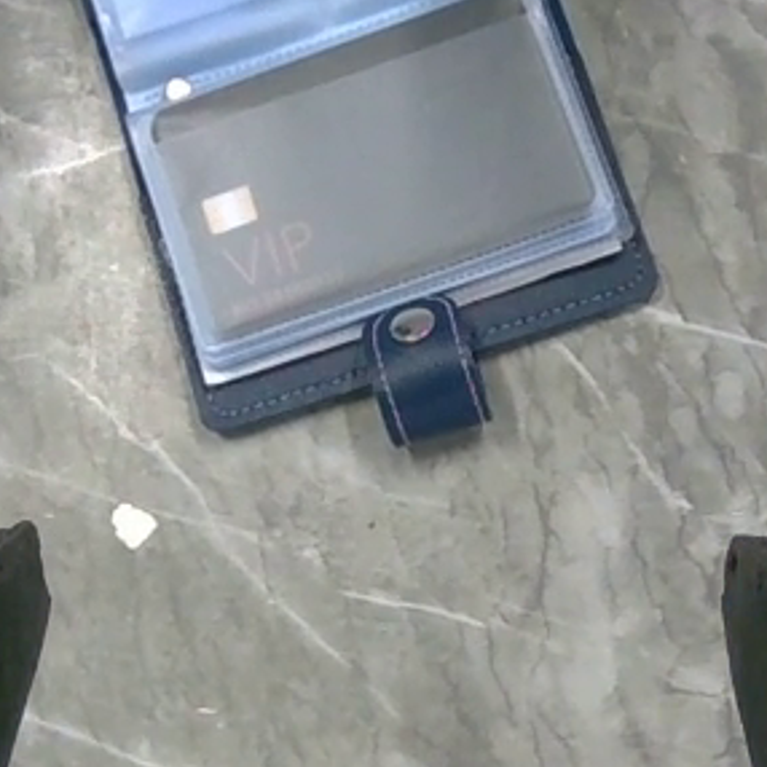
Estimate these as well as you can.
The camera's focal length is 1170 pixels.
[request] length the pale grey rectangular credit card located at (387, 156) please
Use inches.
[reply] 3.4
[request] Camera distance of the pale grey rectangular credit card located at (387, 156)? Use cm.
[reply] 25.0
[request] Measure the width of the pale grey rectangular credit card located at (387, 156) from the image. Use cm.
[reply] 5.3
